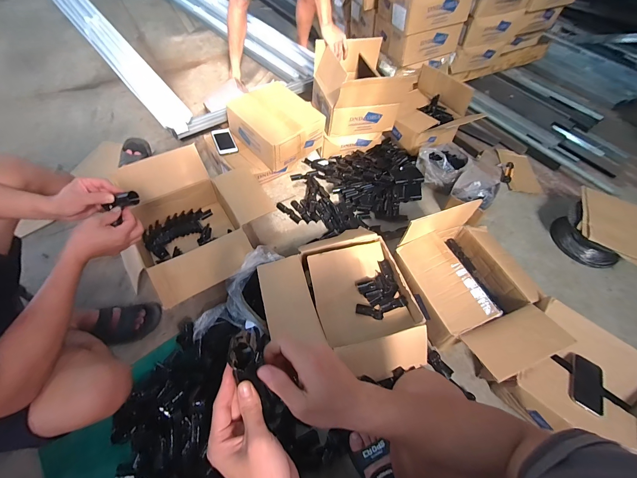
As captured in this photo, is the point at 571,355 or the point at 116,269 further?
the point at 116,269

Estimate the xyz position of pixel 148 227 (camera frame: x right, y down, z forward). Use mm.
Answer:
(-620, -40, 1084)

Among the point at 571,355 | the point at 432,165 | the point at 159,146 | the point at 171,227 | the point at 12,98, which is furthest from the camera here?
the point at 12,98

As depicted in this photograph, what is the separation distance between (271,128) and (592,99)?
1.860 metres

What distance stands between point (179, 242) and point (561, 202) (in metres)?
1.578

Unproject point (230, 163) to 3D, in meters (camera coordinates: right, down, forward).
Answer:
(-0.355, -0.305, 1.192)

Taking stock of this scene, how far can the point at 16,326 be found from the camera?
1.620ft

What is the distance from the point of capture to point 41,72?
1777 mm

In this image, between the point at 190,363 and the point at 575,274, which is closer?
the point at 190,363

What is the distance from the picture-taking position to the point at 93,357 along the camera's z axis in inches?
21.92

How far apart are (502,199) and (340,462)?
1.154m

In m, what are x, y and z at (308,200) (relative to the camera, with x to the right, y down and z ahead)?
(-0.041, -0.158, 1.225)

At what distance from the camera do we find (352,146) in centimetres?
135.9

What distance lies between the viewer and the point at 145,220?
42.33 inches

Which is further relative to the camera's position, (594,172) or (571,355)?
(594,172)

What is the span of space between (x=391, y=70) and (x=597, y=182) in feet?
3.515

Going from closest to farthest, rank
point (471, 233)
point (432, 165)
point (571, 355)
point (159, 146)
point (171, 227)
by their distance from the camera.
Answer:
point (571, 355)
point (471, 233)
point (171, 227)
point (432, 165)
point (159, 146)

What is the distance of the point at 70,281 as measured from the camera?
0.577m

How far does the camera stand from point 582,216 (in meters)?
1.079

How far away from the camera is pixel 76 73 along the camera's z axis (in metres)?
1.756

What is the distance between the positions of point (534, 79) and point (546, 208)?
3.420 feet

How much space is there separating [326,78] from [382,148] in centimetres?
40.1

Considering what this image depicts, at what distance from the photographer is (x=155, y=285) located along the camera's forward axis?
2.876ft
